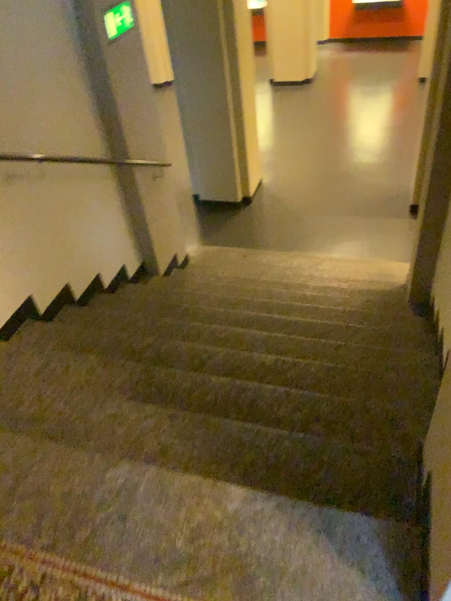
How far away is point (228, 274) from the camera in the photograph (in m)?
4.19

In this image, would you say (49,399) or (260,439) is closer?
(260,439)

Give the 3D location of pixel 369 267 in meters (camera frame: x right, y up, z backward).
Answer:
(1.33, 0.24, -4.57)

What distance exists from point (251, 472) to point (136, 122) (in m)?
2.72

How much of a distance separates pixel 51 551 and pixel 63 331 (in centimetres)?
157

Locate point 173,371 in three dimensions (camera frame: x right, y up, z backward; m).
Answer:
(-0.23, -0.36, -2.30)

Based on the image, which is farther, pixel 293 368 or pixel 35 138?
pixel 35 138

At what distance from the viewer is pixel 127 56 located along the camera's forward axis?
3223 millimetres

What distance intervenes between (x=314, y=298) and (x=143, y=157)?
5.36 ft

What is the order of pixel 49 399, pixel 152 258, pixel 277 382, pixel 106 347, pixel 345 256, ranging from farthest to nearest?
pixel 345 256 > pixel 152 258 > pixel 106 347 > pixel 277 382 > pixel 49 399

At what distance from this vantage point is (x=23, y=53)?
255 centimetres

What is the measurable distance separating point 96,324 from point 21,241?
23.9 inches

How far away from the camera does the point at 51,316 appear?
2949 mm

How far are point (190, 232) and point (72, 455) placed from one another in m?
3.43

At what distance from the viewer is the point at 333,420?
185cm

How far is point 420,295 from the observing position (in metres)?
3.15

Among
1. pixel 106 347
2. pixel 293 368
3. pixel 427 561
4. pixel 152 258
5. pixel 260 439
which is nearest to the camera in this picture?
pixel 427 561

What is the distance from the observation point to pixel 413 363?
93.1 inches

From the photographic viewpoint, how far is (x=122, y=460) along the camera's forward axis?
1.61 metres

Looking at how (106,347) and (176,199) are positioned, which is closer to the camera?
(106,347)

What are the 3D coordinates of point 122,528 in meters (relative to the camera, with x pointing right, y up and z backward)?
(-0.27, -0.63, -1.32)

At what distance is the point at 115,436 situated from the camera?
5.65 feet

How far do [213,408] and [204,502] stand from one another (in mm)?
630
